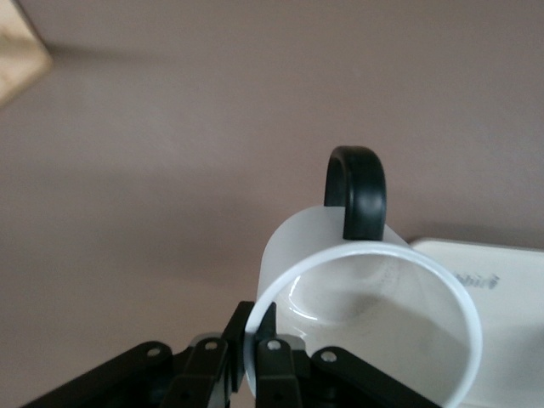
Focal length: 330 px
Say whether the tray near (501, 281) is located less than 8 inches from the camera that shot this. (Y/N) N
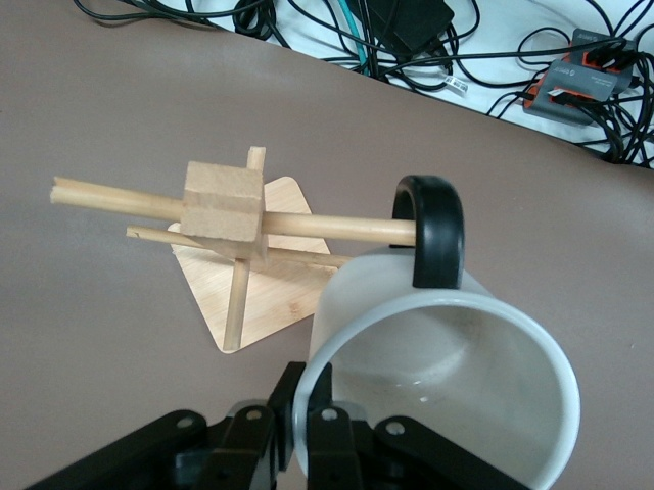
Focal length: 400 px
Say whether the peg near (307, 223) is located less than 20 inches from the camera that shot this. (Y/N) Y
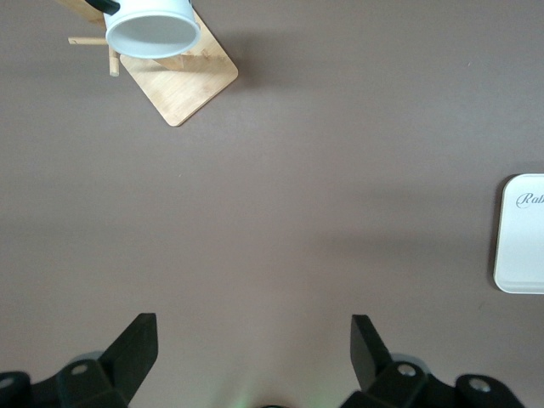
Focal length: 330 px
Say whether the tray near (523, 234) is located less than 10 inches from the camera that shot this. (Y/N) N
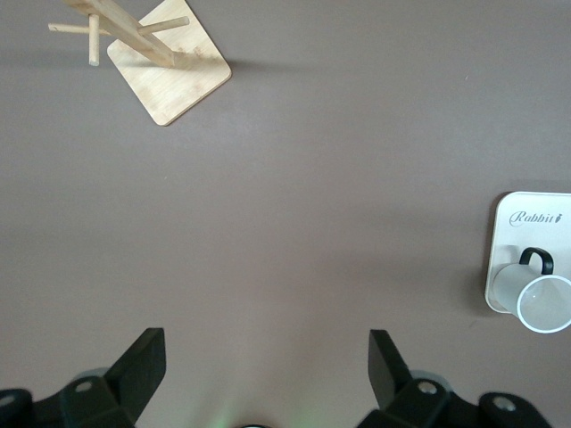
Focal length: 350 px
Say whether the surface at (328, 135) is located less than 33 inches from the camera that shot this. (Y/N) Y
